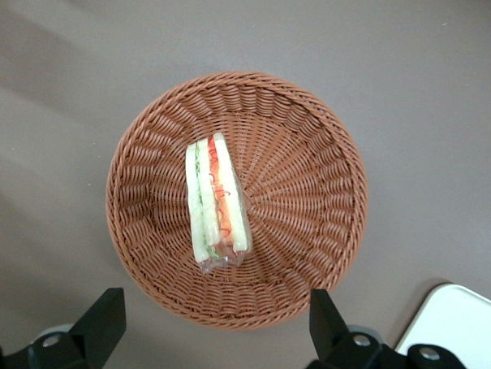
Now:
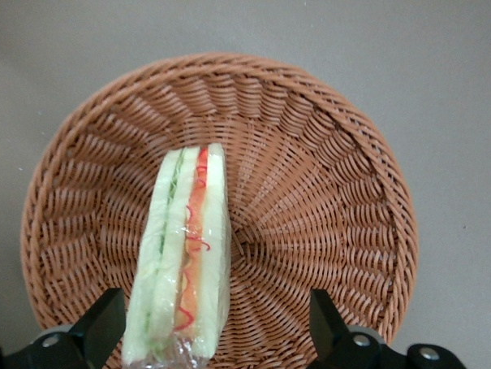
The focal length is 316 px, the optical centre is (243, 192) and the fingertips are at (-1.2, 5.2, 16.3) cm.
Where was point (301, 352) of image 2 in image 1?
[309, 262]
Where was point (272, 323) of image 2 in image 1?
[285, 248]
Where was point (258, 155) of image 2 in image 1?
[247, 134]
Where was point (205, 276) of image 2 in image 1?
[231, 208]
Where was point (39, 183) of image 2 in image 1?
[112, 184]
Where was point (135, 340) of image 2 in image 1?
[201, 248]
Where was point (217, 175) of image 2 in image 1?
[223, 152]
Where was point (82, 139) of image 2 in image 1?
[132, 150]
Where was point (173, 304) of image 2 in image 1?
[217, 226]
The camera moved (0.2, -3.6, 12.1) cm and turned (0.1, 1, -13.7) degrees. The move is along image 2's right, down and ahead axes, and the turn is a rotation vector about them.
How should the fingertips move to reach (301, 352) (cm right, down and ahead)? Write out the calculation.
In image 1: (309, 262)
Lens distortion: small
Without the rotation = (309, 262) rotated by (-0.1, -1, 13.7) degrees = (285, 275)
Shift in y = 275 − 352 = -77 px
Pixels from centre = 275 − 192 = 83 px
Depth = (focal length × move down − pixels from centre × move ahead) ÷ shift = (316 × (-3.6) − 83 × 12.1) ÷ (-77) = (-1137.6 − 1004.3) ÷ (-77) = -2141.9 ÷ (-77) = 27.8 cm
Right of the camera = (x − centre x) × depth ÷ focal length = (301 − 243) × 27.8 ÷ 316 = 5.1 cm
Down from the camera = (y − centre y) × depth ÷ focal length = (352 − 192) × 27.8 ÷ 316 = 14.1 cm
From the fingertips = (right, down, depth) − fingertips = (5.1, 14.1, 27.8) − (-1.2, 5.2, 16.3) = (6.3, 8.9, 11.5) cm
Between the fingers? no
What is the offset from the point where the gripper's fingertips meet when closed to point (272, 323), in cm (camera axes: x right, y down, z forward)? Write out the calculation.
In image 1: (285, 248)
Lens distortion: small
Without the rotation = (285, 248) rotated by (-0.1, -1, 13.7) degrees = (265, 256)
Shift in y = 256 − 323 = -67 px
Pixels from centre = 256 − 192 = 64 px
Depth = (focal length × move down − pixels from centre × move ahead) ÷ shift = (316 × (-3.6) − 64 × 12.1) ÷ (-67) = (-1137.6 − 774.4) ÷ (-67) = -1912 ÷ (-67) = 28.5 cm
Right of the camera = (x − centre x) × depth ÷ focal length = (272 − 243) × 28.5 ÷ 316 = 2.6 cm
Down from the camera = (y − centre y) × depth ÷ focal length = (323 − 192) × 28.5 ÷ 316 = 11.8 cm
From the fingertips = (right, down, depth) − fingertips = (2.6, 11.8, 28.5) − (-1.2, 5.2, 16.3) = (3.8, 6.6, 12.2) cm
Between the fingers? no
